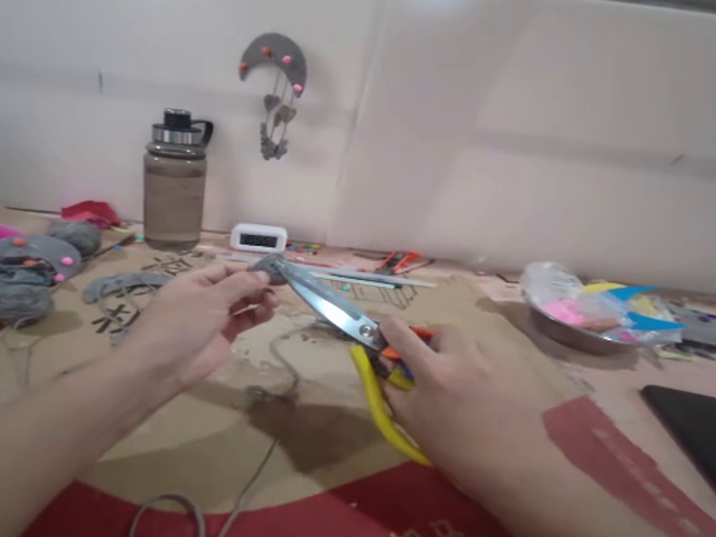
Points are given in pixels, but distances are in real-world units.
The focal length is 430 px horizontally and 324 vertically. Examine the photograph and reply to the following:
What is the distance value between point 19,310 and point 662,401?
634 mm

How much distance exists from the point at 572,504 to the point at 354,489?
122 mm

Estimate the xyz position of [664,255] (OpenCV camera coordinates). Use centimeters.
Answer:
(50.6, -3.1, 80.0)

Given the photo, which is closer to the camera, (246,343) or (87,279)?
(246,343)

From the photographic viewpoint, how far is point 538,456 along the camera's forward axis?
0.840 ft

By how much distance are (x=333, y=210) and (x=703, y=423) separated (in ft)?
1.766

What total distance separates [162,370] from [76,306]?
25.3cm

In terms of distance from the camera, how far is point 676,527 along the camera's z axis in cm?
31.6

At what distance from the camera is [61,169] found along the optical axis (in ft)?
2.055

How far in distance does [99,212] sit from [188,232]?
0.168 m

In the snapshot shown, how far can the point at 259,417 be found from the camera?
323 mm

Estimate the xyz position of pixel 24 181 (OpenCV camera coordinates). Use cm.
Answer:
(-53.9, -18.6, 62.7)

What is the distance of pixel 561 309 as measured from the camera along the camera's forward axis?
1.868ft

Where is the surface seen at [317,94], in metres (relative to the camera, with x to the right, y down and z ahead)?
(-0.057, -0.306, 0.563)

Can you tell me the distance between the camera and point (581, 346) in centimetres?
57.9

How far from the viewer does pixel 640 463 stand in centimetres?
37.4

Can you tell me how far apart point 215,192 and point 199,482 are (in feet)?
1.780

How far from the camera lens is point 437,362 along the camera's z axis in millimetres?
268

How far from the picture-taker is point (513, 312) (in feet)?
2.004
